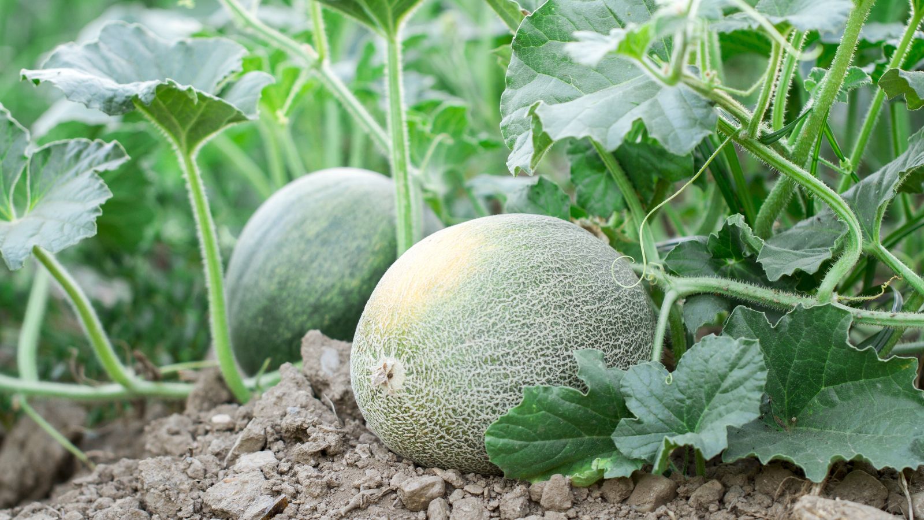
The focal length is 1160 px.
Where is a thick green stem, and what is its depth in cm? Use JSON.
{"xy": [212, 275], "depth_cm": 68.1}
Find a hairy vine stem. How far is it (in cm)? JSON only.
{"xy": [400, 151], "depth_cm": 68.5}
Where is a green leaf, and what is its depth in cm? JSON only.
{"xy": [157, 80], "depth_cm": 64.2}
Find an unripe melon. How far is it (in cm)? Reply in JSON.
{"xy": [489, 330], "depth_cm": 55.1}
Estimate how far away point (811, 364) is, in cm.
54.5
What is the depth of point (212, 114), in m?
0.65
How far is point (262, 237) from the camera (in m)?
0.75
